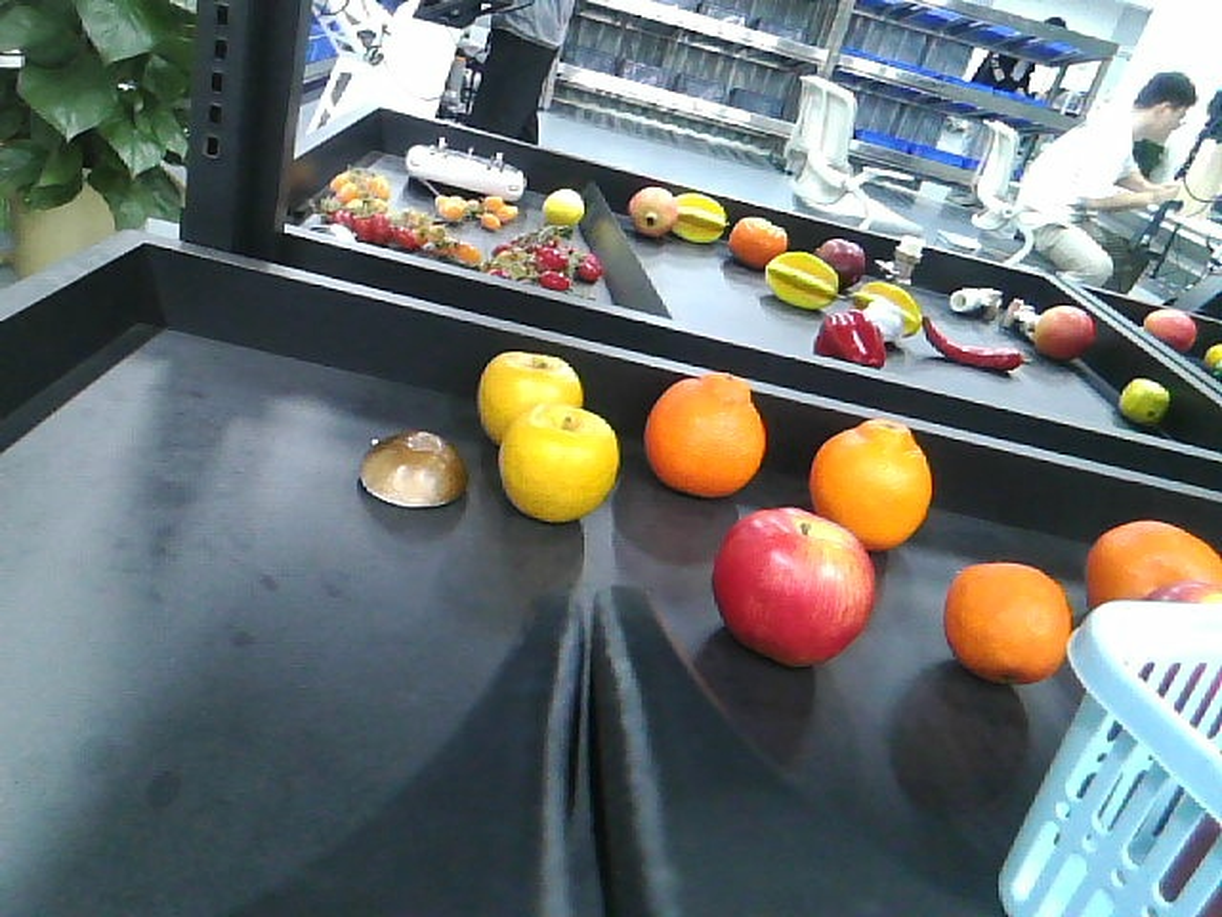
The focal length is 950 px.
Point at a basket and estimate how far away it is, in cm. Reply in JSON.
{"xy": [1117, 839], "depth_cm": 37.8}
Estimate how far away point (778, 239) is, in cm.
151.7
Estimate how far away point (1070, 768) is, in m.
0.397
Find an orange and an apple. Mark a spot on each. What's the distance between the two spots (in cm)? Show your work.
Orange: at (871, 478), depth ≈ 69.5 cm
Apple: at (791, 572), depth ≈ 53.6 cm
Offset in the image plane ≈ 10.4 cm
Depth offset = 69.5 − 53.6 = 15.9 cm
Distance = √(offset in the image plane² + depth offset²) = √(10.4² + 15.9²) = 19.0 cm
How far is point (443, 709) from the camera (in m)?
0.474
